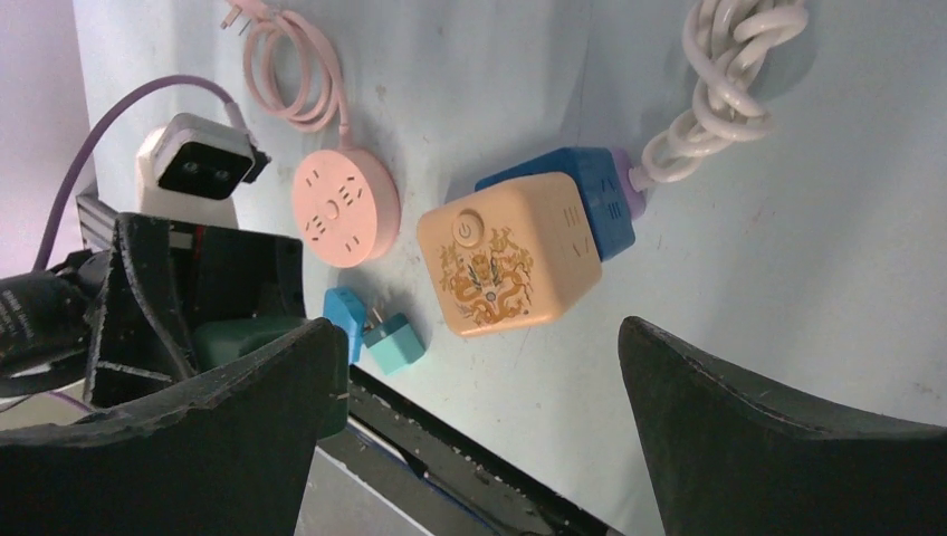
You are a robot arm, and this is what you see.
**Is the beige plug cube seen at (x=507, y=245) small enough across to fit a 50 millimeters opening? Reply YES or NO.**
NO

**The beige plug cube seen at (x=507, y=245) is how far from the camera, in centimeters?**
18

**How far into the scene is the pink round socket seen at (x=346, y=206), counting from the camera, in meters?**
0.39

